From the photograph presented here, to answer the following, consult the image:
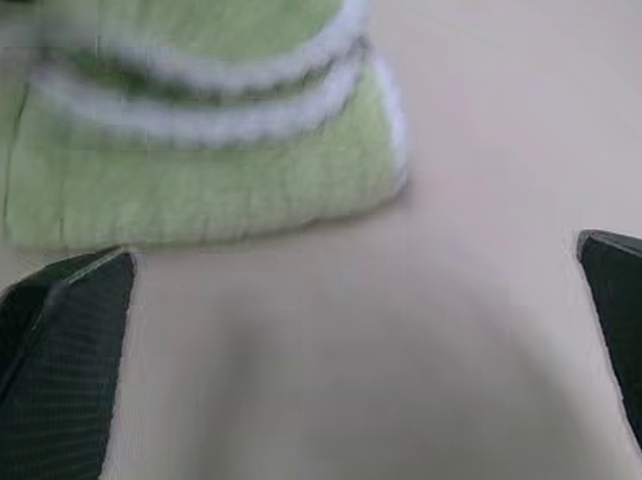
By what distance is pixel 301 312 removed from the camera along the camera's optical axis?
0.168 meters

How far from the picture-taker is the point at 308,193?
0.609ft

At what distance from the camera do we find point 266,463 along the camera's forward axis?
0.140m

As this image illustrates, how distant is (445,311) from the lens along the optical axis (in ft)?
0.580

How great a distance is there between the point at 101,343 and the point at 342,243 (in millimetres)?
107

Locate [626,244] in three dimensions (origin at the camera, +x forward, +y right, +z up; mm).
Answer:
(94, 44, -1)

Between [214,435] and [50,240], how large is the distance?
2.62 inches

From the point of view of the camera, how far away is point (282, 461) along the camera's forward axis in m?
0.141

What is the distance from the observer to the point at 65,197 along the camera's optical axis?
16.9 cm

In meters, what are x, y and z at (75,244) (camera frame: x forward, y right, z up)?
(0.162, -0.063, -0.001)

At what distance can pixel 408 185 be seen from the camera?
0.205 meters

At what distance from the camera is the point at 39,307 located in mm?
71

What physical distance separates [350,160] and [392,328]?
0.054 metres

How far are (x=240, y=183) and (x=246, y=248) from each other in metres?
0.020

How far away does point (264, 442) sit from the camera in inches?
5.63

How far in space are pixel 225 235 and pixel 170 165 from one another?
26 millimetres

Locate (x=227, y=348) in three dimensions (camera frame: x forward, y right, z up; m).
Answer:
(0.155, -0.023, -0.026)
